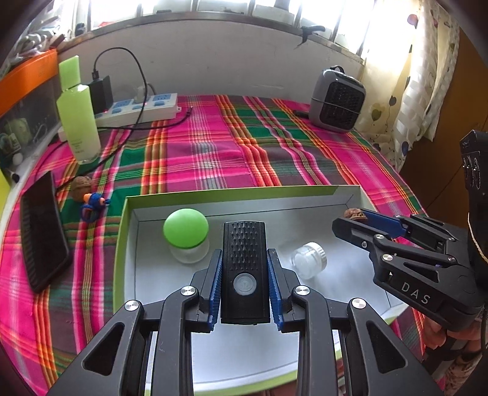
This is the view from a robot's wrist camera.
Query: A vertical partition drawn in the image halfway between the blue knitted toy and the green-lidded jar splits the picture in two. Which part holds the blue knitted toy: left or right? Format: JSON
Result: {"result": "left"}
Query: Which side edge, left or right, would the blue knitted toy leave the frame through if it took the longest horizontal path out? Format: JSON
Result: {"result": "right"}
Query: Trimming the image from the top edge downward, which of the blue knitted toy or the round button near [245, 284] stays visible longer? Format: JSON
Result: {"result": "the round button"}
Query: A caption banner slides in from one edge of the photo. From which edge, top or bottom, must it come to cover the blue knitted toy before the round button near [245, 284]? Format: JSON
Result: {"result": "top"}
